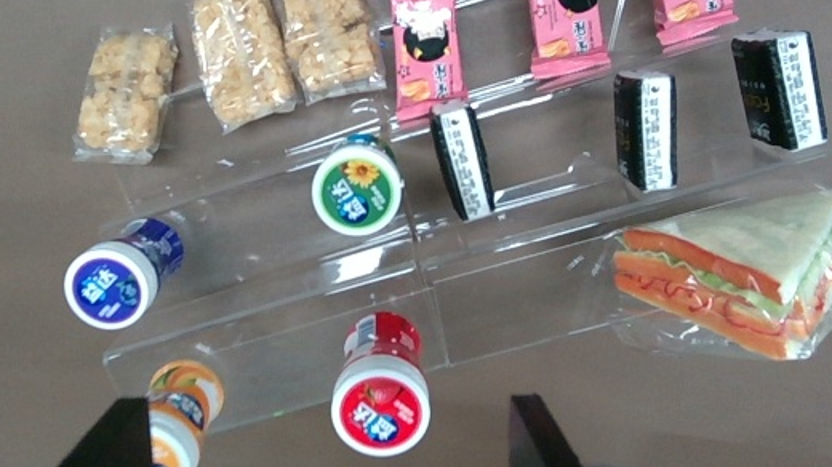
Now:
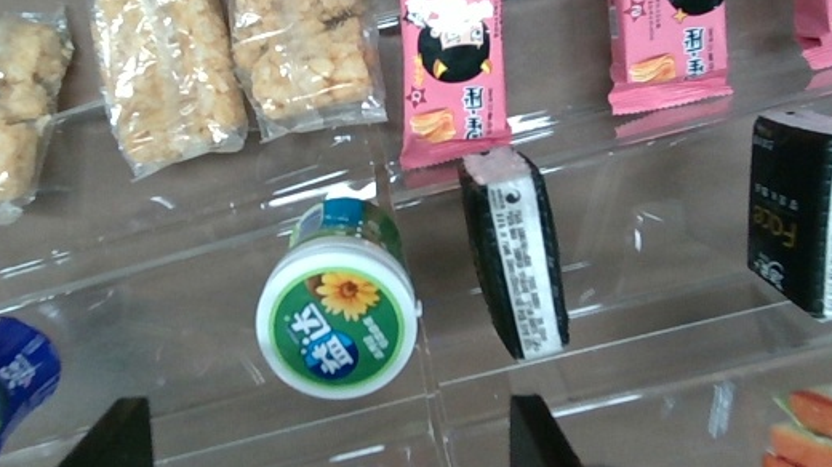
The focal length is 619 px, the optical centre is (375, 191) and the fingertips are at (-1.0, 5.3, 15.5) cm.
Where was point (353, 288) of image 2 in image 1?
[364, 169]
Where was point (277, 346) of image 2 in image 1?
[323, 204]
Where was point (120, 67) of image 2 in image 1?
[212, 61]
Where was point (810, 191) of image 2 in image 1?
[632, 113]
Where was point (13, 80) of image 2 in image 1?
[144, 72]
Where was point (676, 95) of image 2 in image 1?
[574, 65]
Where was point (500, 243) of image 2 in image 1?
[449, 149]
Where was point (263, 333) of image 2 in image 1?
[315, 196]
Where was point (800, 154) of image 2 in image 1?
[627, 92]
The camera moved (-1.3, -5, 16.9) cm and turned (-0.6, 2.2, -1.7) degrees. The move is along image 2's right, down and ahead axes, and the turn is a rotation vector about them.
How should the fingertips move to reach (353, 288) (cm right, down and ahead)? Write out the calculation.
In image 1: (364, 169)
Lens distortion: small
Without the rotation = (364, 169) rotated by (0.6, -2.2, 1.7) degrees = (341, 162)
Parallax in y = 162 - 288 = -126 px
Pixels from centre = 162 - 191 = -29 px
Depth = (focal length · move down - pixels from centre · move ahead) / parallax = (619 · (-5) - (-29) · 16.9) / (-126) = (-3095 - (-490.1)) / (-126) = -2604.9 / (-126) = 20.7 cm
Right of the camera = (x - centre x) · depth / focal length = (353 - 375) · 20.7 / 619 = -0.7 cm
Down from the camera = (y - centre y) · depth / focal length = (288 - 191) · 20.7 / 619 = 3.2 cm
Offset = (right, down, depth) - fingertips = (-0.7, 3.2, 20.7) - (-1.0, 5.3, 15.5) = (0.3, -2.1, 5.2) cm
Between the fingers? no
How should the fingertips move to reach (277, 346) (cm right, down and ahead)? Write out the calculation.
In image 1: (323, 204)
Lens distortion: small
Without the rotation = (323, 204) rotated by (0.6, -2.2, 1.7) degrees = (299, 196)
Parallax in y = 196 - 346 = -150 px
Pixels from centre = 196 - 191 = 5 px
Depth = (focal length · move down - pixels from centre · move ahead) / parallax = (619 · (-5) - 5 · 16.9) / (-150) = (-3095 - 84.5) / (-150) = -3179.5 / (-150) = 21.2 cm
Right of the camera = (x - centre x) · depth / focal length = (277 - 375) · 21.2 / 619 = -3.4 cm
Down from the camera = (y - centre y) · depth / focal length = (346 - 191) · 21.2 / 619 = 5.3 cm
Offset = (right, down, depth) - fingertips = (-3.4, 5.3, 21.2) - (-1.0, 5.3, 15.5) = (-2.4, 0.0, 5.7) cm
Between the fingers? no
